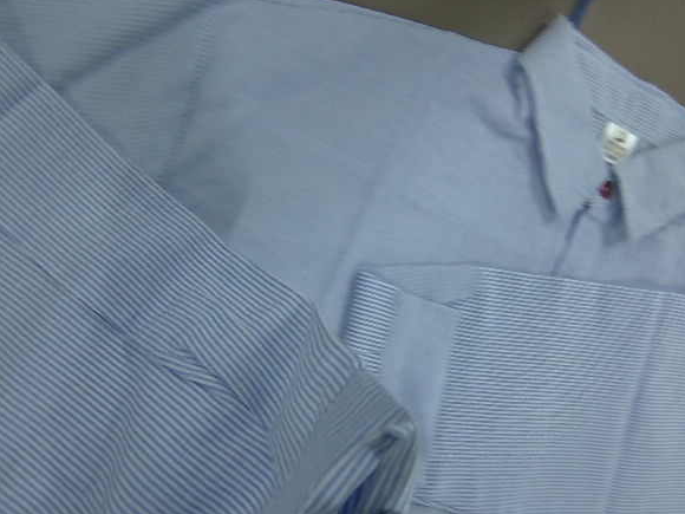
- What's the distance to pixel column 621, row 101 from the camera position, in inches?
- 15.5 in
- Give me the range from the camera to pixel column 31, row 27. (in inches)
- 10.1 in
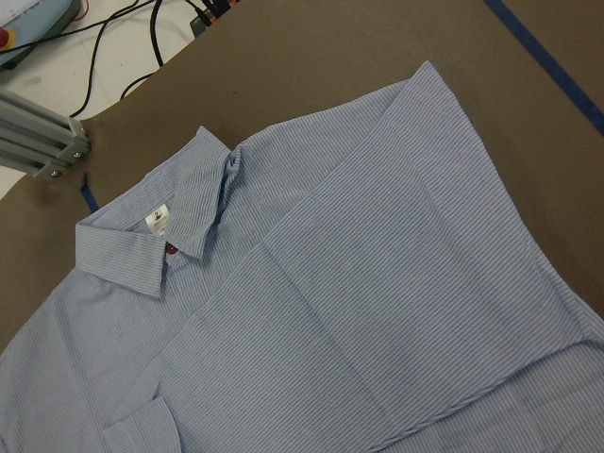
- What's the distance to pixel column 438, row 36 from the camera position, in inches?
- 13.9 in
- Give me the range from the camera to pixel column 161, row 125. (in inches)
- 17.0 in
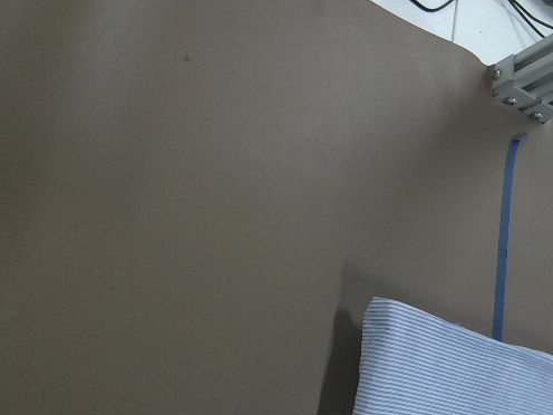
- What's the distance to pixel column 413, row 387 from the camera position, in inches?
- 12.5 in
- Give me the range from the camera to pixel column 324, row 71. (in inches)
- 14.6 in
